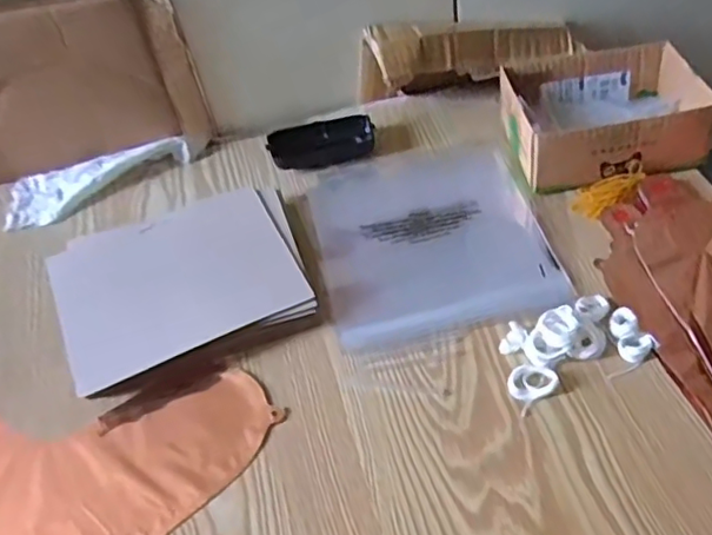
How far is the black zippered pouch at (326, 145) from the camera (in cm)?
70.0
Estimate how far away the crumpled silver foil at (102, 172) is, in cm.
68.6
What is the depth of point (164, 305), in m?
0.563
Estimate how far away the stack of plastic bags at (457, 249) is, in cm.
61.6
